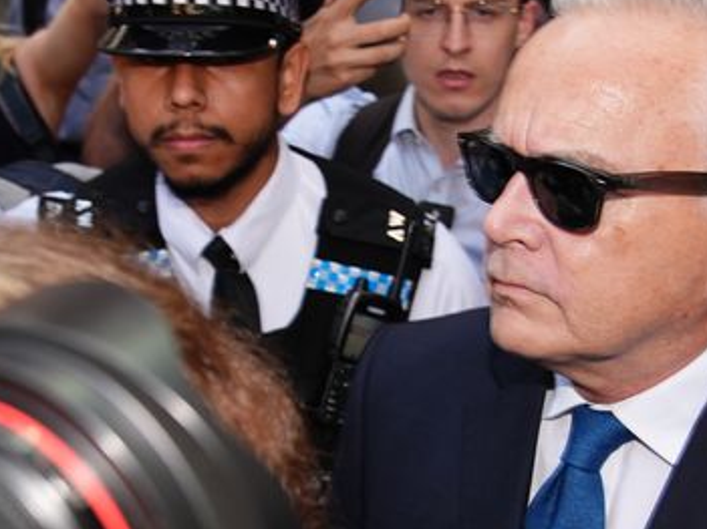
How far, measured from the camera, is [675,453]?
192 centimetres

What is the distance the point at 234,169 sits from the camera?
290cm

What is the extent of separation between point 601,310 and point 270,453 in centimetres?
69

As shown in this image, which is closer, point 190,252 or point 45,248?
point 45,248

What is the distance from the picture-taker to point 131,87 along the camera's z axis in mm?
2967

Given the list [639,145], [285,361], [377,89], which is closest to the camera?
[639,145]

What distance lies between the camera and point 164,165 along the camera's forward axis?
2920mm

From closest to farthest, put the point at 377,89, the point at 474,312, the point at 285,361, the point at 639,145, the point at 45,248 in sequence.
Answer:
the point at 45,248, the point at 639,145, the point at 474,312, the point at 285,361, the point at 377,89

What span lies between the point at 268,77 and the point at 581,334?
127 cm

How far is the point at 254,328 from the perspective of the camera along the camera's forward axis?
2.75 metres

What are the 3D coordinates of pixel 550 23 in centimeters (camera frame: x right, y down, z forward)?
(29, -36, 206)

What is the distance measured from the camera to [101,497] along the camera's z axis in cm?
84

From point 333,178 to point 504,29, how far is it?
821 mm

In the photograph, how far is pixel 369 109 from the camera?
3932 mm

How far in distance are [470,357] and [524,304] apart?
273 millimetres

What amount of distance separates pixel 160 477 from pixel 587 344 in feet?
3.74

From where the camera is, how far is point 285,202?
298 centimetres

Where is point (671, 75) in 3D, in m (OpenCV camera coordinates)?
(0.44, -0.26, 1.92)

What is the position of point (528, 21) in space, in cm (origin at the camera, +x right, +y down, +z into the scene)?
(47, -65, 372)

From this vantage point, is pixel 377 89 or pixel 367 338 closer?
pixel 367 338

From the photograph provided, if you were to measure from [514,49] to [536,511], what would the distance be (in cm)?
193

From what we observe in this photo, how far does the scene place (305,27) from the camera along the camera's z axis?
3.48 meters

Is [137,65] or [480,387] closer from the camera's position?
[480,387]
